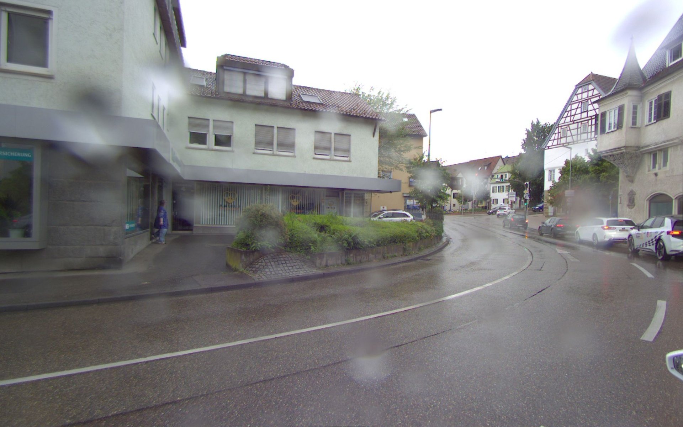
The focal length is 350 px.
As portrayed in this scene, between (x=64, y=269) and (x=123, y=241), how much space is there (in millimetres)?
1361

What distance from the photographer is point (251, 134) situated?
18480 mm

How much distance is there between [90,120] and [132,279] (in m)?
3.63

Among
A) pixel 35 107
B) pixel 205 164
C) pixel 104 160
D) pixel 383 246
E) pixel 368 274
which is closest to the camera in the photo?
pixel 35 107

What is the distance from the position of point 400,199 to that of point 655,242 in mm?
22884

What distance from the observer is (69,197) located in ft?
27.4

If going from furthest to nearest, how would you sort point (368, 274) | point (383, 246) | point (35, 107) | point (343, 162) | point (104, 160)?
point (343, 162)
point (383, 246)
point (368, 274)
point (104, 160)
point (35, 107)

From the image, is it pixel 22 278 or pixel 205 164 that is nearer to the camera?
pixel 22 278

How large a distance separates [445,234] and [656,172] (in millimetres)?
12825

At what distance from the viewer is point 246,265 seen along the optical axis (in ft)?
29.7

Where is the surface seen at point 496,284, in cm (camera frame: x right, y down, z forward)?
(340, 148, 783)

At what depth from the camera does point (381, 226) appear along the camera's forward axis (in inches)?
530

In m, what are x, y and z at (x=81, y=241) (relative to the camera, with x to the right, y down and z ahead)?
(-6.31, 0.59, 8.43)

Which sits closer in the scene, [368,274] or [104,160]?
[104,160]

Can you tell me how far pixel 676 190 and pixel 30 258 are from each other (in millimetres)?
28235

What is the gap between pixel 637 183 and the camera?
2266 centimetres

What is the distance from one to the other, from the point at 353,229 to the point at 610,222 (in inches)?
564

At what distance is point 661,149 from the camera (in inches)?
825

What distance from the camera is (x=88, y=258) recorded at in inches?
335

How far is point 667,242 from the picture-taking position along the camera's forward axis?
466 inches

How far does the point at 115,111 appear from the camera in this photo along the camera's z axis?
869cm

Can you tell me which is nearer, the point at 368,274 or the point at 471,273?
the point at 471,273

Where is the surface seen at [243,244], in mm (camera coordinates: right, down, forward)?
(-2754, 760, 9571)
